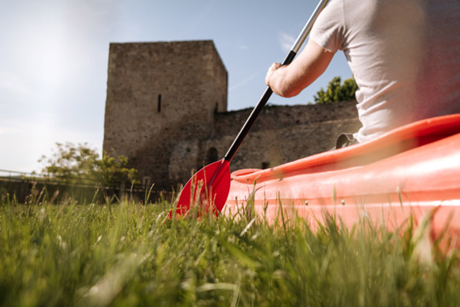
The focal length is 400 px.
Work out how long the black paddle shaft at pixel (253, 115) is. 71 cm
